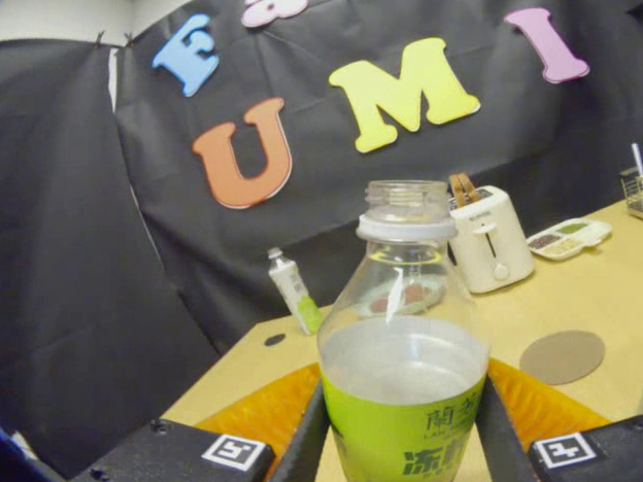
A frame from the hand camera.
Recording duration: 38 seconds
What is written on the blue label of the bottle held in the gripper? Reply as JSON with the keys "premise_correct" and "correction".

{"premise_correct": false, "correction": "The label on the held bottle is green, not blue, and it carries dark Chinese characters."}

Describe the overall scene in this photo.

A gripper holds an open clear bottle with a green label above a light wooden table. On the table are a toaster with bread in it, a divided dish, a plate of food, a flat round disc and another bottle. Behind it hangs a dark cloth decorated with large colorful letters.

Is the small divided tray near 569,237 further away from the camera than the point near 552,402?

Yes.

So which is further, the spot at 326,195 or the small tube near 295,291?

The spot at 326,195.

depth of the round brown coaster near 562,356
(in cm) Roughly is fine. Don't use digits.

Twenty-five centimetres.

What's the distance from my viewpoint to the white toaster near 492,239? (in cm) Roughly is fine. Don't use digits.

Forty-five centimetres.

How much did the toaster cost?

The photo gives no way to tell what the toaster cost.

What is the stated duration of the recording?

The recording's stated duration is 38 seconds.

